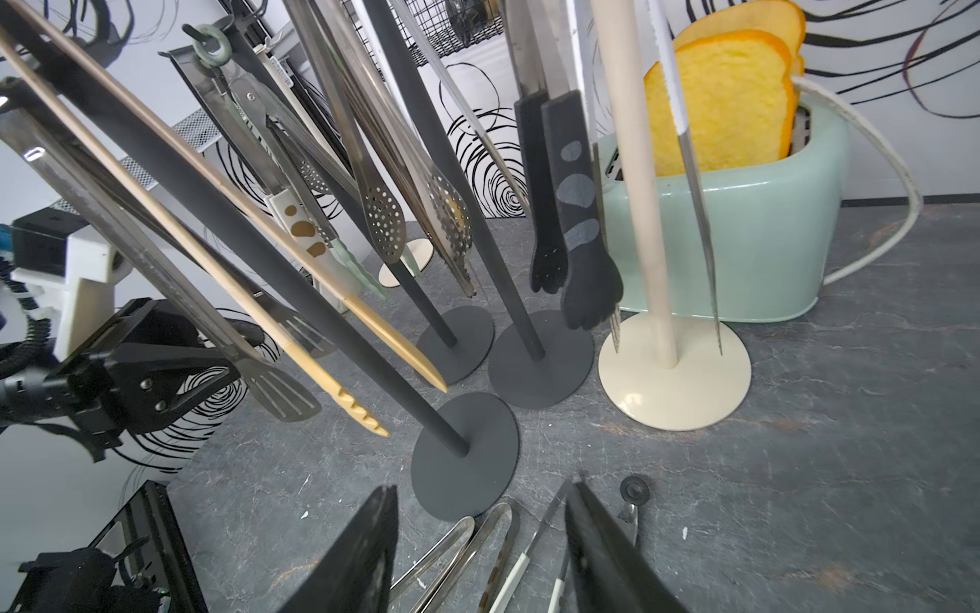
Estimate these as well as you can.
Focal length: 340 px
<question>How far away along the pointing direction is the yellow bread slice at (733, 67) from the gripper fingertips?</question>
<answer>237 millimeters.</answer>
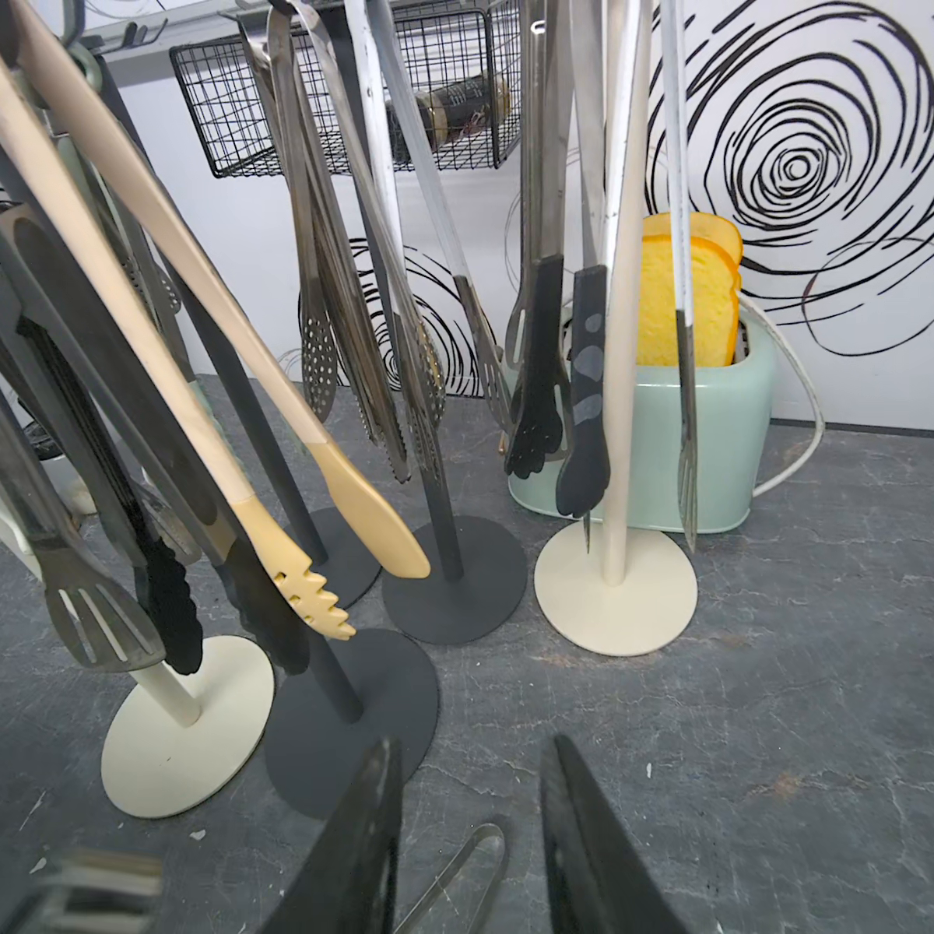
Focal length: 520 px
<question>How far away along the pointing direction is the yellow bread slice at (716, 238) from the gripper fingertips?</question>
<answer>369 millimeters.</answer>
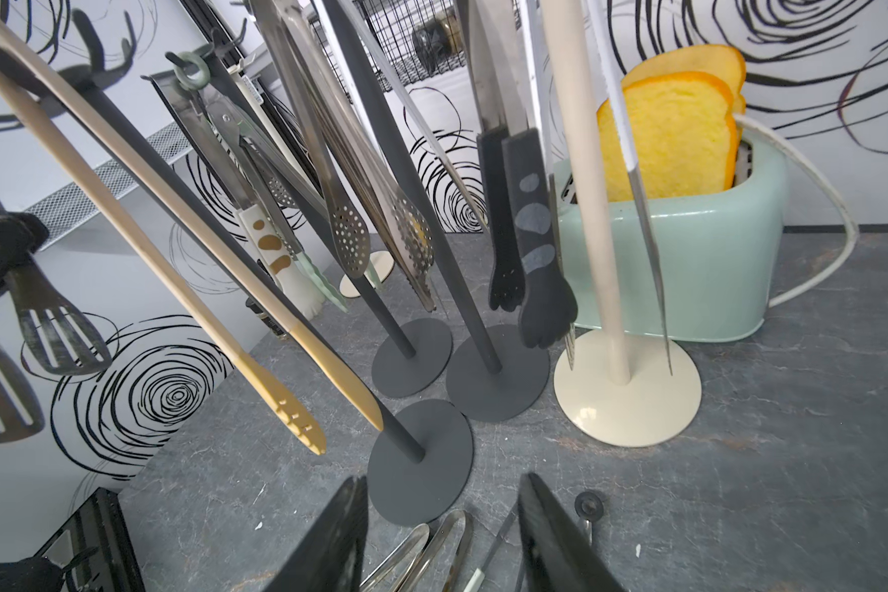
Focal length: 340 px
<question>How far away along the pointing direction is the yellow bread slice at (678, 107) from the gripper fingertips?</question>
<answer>242 millimeters.</answer>
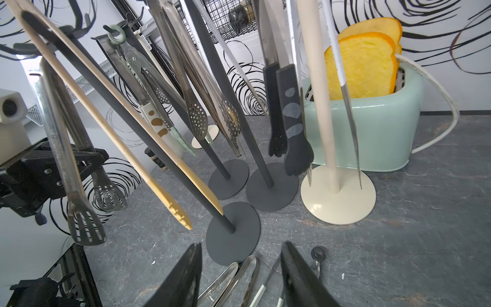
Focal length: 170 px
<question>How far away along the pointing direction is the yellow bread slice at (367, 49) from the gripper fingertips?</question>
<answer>238 millimeters.</answer>
